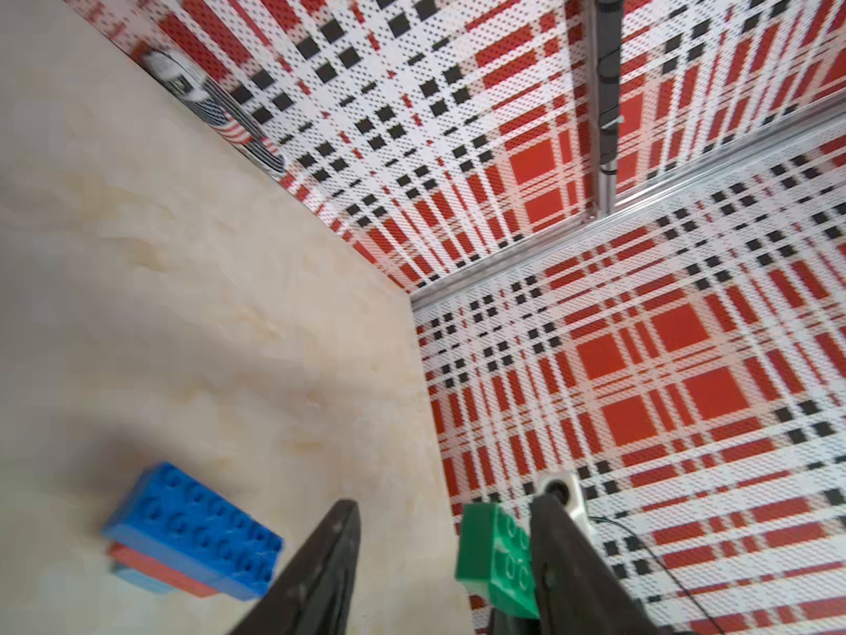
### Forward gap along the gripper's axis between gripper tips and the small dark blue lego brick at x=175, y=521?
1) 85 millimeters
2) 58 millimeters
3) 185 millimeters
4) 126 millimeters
2

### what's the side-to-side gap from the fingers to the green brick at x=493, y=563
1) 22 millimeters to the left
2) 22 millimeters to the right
2

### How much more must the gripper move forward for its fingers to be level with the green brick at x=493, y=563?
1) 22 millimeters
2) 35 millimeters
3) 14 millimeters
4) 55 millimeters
2

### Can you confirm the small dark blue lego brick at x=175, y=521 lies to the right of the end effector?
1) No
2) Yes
1

